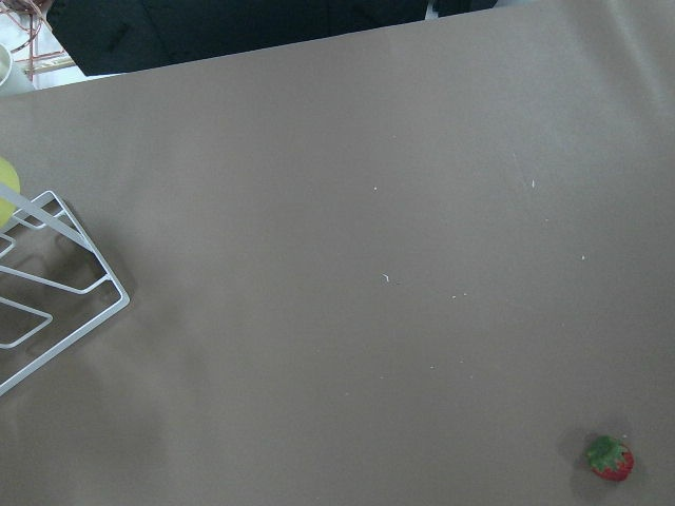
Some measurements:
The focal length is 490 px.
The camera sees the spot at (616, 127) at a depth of 47 centimetres.
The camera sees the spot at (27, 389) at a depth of 41 centimetres.
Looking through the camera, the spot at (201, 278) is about 43 centimetres away.
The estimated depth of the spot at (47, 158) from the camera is 47 centimetres.
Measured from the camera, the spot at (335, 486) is 38 centimetres away.
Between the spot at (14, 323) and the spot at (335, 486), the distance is 30 centimetres.
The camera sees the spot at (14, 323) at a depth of 42 centimetres.
